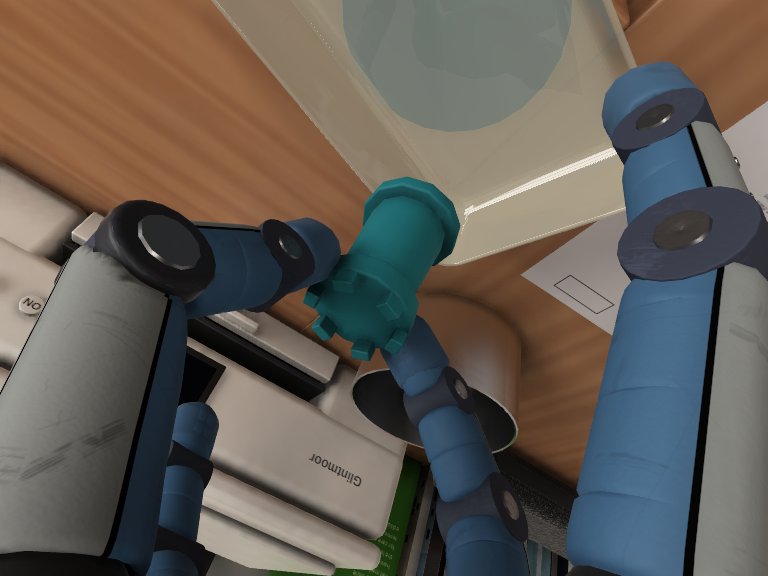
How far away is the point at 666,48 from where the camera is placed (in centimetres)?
18.2

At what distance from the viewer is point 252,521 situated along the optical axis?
1.175 feet

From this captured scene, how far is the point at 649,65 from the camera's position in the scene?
9.8cm

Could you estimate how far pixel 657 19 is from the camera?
0.176 m

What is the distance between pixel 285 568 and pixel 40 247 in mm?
369

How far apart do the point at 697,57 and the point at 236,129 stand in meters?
0.235

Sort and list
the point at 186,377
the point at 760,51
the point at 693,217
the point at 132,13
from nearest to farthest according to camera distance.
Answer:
the point at 693,217, the point at 760,51, the point at 132,13, the point at 186,377

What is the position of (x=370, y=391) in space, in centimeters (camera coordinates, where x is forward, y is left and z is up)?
(37.1, 1.1, -8.5)

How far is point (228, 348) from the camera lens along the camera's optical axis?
16.21 inches

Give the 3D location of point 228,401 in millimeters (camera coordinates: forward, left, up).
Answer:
(369, 127, -93)

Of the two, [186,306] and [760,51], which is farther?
[760,51]

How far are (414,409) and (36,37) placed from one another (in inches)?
12.28

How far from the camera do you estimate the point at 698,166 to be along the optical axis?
7.0 centimetres

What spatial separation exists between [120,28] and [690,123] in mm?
283

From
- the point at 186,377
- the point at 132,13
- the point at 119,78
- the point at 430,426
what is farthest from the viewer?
the point at 186,377

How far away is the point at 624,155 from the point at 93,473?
97mm

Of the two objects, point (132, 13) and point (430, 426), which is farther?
point (132, 13)

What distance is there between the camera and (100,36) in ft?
0.831

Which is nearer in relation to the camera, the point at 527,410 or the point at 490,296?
the point at 490,296

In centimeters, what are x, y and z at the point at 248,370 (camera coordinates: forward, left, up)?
(39.4, 11.9, -7.2)

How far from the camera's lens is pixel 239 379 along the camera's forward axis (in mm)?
381

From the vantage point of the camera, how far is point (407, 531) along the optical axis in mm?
550

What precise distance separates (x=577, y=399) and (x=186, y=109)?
0.367 metres
